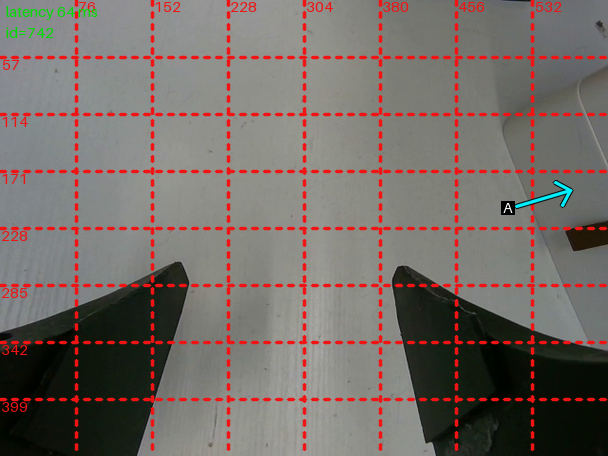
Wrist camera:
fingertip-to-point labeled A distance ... 32.3 centimetres
